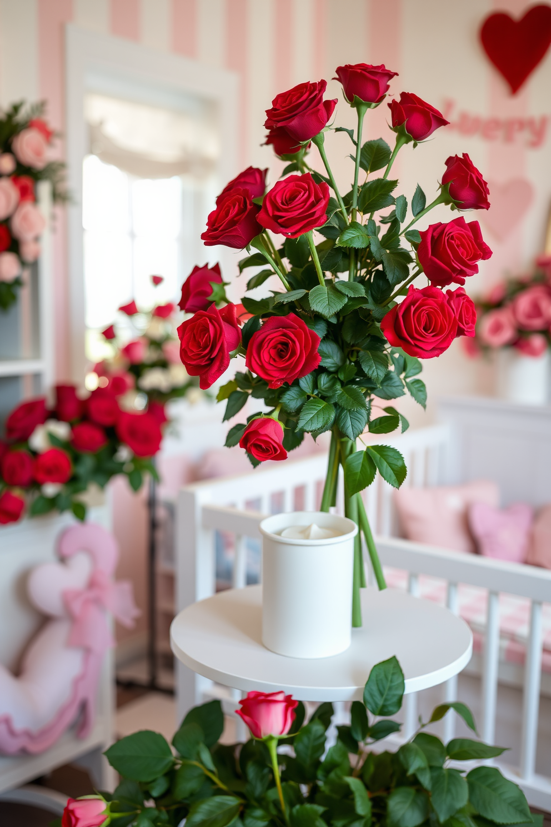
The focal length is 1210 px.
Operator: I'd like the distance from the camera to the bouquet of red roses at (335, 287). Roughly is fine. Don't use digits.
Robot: One hundred twenty-three centimetres
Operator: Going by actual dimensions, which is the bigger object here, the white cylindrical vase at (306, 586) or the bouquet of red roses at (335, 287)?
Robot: The bouquet of red roses
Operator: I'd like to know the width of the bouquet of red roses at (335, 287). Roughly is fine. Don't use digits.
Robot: Twenty-nine centimetres
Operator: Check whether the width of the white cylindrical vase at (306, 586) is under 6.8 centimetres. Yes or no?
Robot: No
